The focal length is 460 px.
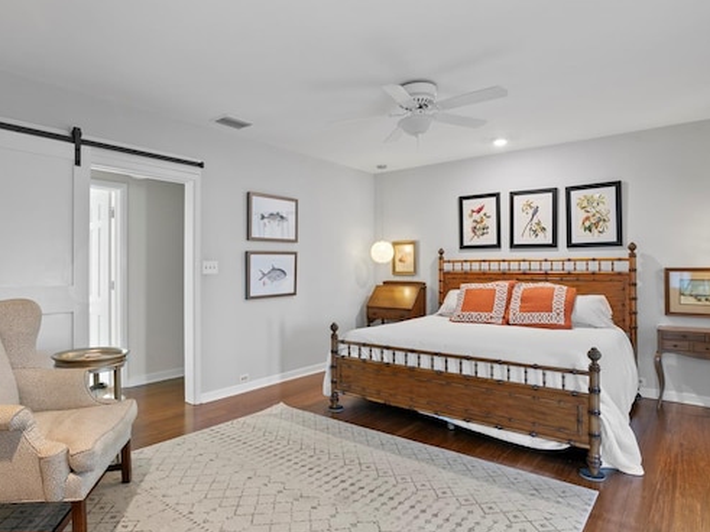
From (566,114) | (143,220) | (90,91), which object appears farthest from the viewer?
(143,220)

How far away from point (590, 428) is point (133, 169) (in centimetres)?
386

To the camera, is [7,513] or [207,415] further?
[207,415]

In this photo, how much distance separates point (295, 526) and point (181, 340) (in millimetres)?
3736

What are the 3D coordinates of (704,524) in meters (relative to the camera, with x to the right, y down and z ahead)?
(1.73, 1.28, 2.41)

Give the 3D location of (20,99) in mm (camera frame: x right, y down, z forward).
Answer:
(-2363, -1181, 3074)

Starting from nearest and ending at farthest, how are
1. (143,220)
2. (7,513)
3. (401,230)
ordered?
1. (7,513)
2. (143,220)
3. (401,230)

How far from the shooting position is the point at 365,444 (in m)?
3.34

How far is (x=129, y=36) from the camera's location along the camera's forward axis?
2622mm

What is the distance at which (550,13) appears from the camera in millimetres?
2531

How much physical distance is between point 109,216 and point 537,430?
15.1 ft

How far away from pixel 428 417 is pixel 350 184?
3.31 meters

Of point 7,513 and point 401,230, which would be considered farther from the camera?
point 401,230

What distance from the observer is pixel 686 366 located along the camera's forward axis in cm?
453

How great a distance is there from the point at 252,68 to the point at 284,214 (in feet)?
7.15

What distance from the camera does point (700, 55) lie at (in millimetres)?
3109

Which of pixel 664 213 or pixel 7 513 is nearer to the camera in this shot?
pixel 7 513

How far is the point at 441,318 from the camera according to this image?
5.06m

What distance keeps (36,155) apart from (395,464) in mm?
3282

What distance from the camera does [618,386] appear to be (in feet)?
11.0

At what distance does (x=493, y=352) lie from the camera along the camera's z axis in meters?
3.39

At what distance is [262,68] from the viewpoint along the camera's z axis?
3100 millimetres

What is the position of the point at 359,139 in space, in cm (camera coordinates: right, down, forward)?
(3, -133, 485)
